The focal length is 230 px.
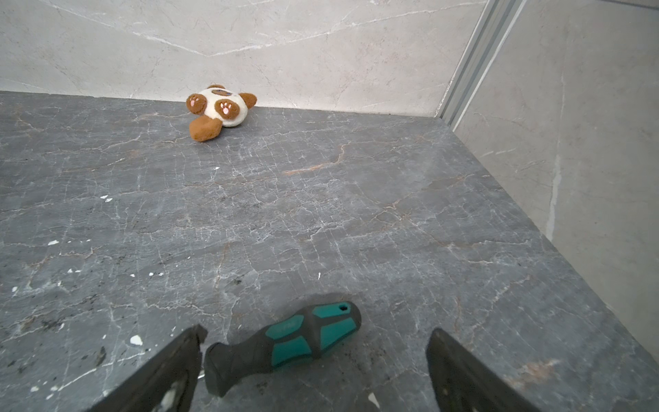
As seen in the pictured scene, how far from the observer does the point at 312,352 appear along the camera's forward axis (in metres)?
0.14

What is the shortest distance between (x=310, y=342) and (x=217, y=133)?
10.87 inches

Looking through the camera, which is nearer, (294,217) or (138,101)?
(294,217)

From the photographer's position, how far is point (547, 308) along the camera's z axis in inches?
7.90

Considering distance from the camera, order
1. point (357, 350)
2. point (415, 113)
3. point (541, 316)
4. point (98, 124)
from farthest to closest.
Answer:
point (415, 113)
point (98, 124)
point (541, 316)
point (357, 350)

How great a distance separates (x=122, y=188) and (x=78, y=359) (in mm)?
157

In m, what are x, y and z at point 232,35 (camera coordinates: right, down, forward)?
(-0.140, -0.247, 0.359)

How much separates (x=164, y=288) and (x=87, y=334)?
0.05 meters

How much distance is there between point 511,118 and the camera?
0.35m

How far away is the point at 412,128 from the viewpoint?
40.1 centimetres

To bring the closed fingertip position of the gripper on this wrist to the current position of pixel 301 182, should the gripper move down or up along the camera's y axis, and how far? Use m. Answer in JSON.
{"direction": "up", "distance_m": 0.077}

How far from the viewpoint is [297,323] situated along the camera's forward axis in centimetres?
14.8

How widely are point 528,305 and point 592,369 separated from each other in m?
0.05

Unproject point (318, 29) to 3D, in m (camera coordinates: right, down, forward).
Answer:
(-0.007, -0.259, 0.363)

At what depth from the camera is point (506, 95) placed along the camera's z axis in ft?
1.18

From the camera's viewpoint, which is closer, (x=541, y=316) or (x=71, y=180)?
(x=541, y=316)

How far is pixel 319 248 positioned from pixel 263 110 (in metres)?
0.28

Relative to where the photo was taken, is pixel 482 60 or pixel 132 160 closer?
pixel 132 160

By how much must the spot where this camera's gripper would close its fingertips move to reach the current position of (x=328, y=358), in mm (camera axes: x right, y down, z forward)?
(4, 48, 64)

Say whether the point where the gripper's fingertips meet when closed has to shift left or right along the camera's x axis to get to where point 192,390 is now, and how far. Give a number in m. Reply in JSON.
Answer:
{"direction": "left", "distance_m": 0.050}

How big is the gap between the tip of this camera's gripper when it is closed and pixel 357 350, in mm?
86

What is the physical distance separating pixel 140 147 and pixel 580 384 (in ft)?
1.54

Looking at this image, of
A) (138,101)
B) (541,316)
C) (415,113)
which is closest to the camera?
(541,316)

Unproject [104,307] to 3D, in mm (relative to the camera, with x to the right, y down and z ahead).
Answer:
(-156, 68, 165)

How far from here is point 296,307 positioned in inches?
7.08

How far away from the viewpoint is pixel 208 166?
10.99 inches

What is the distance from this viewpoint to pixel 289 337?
0.14 m
